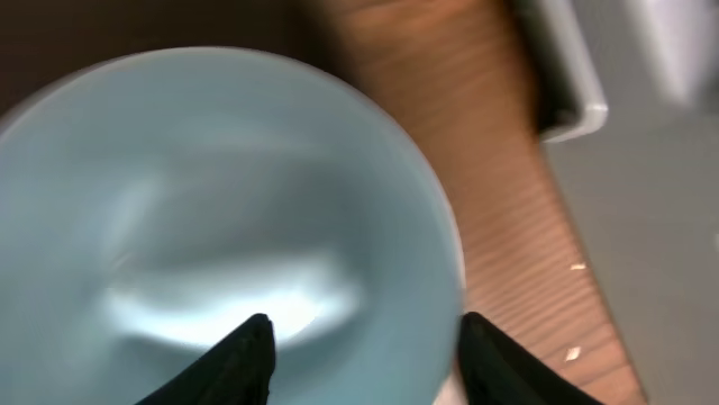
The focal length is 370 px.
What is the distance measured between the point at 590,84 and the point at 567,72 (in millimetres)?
13

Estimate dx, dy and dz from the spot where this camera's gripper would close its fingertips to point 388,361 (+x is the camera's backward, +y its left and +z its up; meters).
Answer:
(-0.023, -0.009, -0.018)

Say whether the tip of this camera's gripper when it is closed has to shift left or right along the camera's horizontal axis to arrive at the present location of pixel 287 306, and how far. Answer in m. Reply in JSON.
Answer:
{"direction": "left", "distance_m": 0.026}

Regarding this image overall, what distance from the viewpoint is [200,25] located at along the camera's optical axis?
0.124 m

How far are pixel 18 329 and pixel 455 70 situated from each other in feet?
0.551

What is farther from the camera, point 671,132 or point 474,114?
point 474,114

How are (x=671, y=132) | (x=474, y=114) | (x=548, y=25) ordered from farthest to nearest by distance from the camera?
(x=474, y=114), (x=548, y=25), (x=671, y=132)

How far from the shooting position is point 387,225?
126mm

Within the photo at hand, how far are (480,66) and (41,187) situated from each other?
15.4 cm

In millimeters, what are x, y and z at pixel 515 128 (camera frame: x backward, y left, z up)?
(-146, -61, 30)

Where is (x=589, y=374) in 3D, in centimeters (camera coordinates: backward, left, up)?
(-16.0, -10.0, -7.6)

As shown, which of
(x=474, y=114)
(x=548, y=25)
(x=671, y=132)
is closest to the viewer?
(x=671, y=132)

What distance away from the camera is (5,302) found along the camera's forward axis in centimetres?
10.6

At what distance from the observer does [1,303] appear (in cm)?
10.6

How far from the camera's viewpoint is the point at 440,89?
5.52 inches

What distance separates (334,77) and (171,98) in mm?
55

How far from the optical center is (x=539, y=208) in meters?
0.151

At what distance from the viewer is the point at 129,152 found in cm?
11.3

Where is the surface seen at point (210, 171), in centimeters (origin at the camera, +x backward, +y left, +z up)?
(-11.9, 5.0, 1.0)

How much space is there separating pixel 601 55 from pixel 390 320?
10.4 cm

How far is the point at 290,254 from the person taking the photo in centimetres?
12.7

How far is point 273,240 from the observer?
126 mm

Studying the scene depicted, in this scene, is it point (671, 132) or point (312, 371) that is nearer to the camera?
point (671, 132)

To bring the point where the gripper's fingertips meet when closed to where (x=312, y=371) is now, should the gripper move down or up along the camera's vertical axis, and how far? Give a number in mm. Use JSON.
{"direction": "down", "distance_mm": 24}

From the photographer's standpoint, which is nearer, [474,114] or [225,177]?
[225,177]

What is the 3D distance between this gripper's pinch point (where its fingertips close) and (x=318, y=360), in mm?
39
